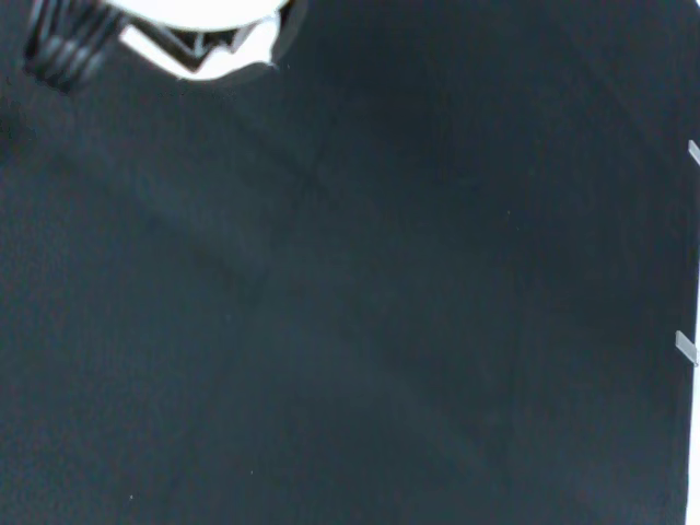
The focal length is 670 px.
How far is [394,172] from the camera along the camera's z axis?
1.500 feet

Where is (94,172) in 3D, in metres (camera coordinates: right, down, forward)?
(-0.122, -0.043, 0.319)

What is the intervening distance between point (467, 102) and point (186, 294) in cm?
29.5

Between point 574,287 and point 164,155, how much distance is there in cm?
38.0

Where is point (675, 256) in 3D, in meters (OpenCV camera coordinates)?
(0.346, -0.008, 0.725)

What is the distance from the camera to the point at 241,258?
0.36 meters

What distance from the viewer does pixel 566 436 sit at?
20.86 inches

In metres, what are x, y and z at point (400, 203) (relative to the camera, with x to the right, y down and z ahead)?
(0.033, -0.041, 0.456)

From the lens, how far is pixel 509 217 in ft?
1.76

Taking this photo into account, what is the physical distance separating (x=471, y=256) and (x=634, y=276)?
9.69 inches

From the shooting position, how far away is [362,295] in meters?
0.42

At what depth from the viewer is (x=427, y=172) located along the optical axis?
48.0cm

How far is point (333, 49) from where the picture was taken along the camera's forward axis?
1.443 ft

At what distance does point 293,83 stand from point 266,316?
14.8cm

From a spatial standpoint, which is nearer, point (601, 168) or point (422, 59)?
point (422, 59)

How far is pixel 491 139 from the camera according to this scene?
54.0cm

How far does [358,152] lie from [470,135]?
126 millimetres

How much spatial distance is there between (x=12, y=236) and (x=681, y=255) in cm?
67.4

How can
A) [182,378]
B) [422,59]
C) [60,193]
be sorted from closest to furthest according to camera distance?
1. [60,193]
2. [182,378]
3. [422,59]

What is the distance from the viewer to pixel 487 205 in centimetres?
52.0

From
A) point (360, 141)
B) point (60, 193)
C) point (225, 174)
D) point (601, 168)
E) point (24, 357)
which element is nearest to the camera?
point (24, 357)

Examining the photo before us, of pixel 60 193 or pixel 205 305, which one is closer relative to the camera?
pixel 60 193

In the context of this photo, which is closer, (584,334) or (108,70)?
(108,70)
